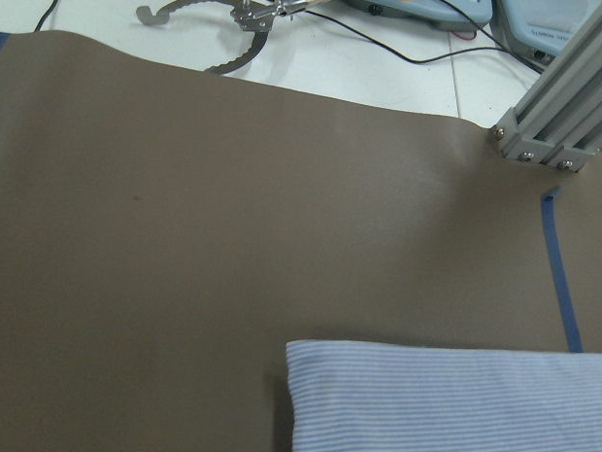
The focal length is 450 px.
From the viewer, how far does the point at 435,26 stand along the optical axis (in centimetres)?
59.1

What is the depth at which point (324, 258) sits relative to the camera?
10.75 inches

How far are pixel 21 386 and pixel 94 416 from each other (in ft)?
0.121

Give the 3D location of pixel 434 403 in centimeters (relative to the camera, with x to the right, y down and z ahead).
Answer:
(7.1, 9.5, 24.1)

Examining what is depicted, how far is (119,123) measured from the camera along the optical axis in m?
0.293

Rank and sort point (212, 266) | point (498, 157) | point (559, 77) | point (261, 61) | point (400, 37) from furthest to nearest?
1. point (400, 37)
2. point (261, 61)
3. point (498, 157)
4. point (559, 77)
5. point (212, 266)

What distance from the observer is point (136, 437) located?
20.7cm

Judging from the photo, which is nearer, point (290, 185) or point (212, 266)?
point (212, 266)

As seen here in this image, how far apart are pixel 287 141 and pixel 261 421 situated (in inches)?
7.07

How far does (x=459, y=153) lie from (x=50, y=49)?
11.87 inches

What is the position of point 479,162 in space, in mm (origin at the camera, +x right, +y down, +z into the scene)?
(133, -47, 337)

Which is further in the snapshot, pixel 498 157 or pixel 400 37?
pixel 400 37

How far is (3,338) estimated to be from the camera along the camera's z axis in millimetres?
217

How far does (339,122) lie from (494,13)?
0.441 meters

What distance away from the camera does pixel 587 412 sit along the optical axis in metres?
0.255

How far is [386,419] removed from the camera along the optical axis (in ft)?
0.763

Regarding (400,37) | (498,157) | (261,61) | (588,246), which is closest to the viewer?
(588,246)

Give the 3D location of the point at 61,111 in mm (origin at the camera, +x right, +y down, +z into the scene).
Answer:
(-153, -73, 289)

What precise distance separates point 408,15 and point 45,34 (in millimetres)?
438

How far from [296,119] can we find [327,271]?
0.119 m

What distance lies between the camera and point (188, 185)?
28.0 cm

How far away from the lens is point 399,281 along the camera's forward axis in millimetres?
275
